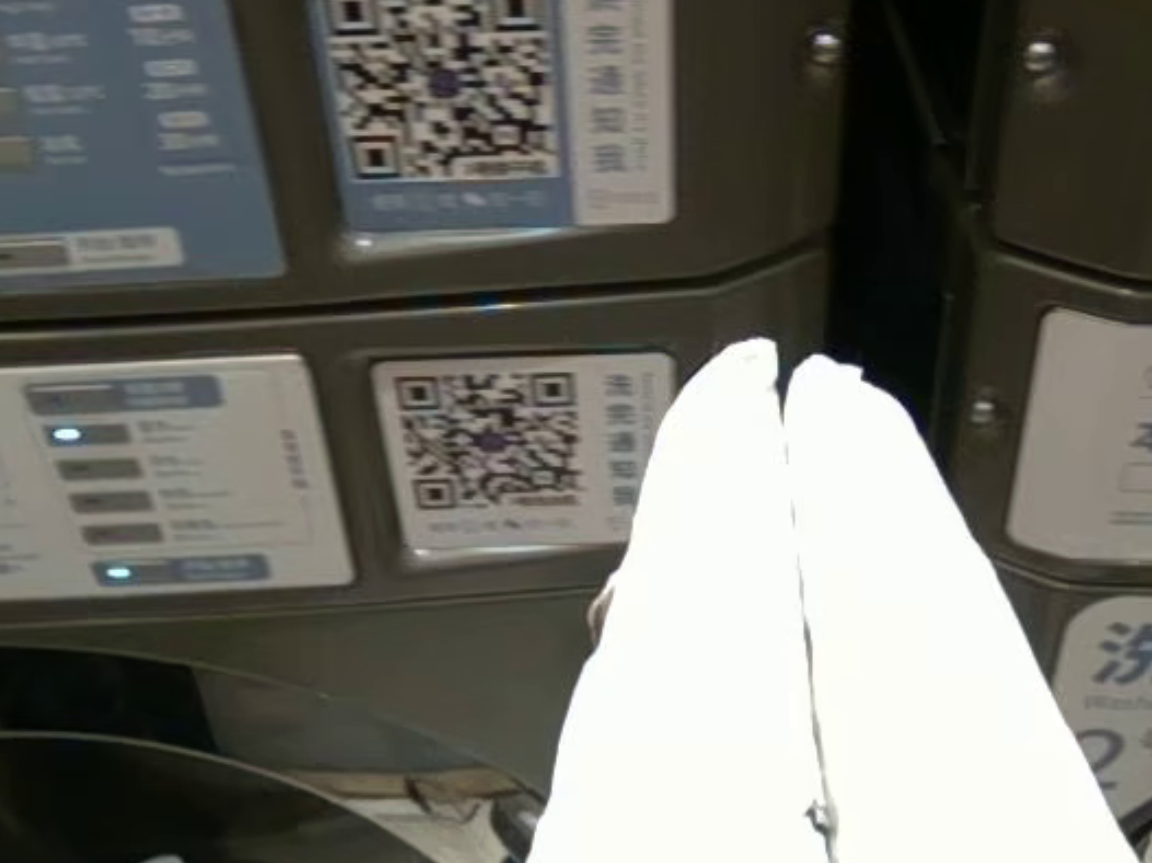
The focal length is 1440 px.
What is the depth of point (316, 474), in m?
0.50
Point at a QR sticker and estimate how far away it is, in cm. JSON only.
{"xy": [439, 40], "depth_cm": 40.2}
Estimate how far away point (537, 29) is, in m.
0.40
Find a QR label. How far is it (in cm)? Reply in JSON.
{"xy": [517, 434], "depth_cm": 49.5}
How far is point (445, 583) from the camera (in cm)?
53.8
